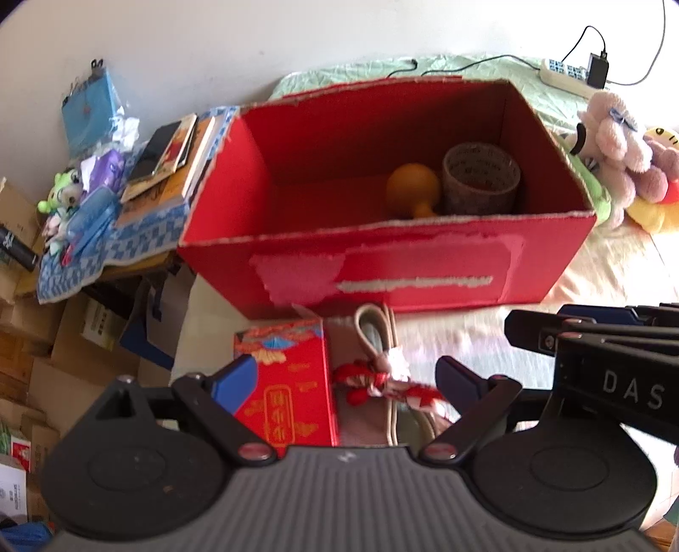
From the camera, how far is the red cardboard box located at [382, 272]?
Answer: 0.218 metres
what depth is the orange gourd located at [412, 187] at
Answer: 0.289 metres
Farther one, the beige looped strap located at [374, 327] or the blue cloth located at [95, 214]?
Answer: The blue cloth
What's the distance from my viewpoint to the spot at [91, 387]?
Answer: 0.995 metres
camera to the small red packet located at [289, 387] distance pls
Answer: 0.227 metres
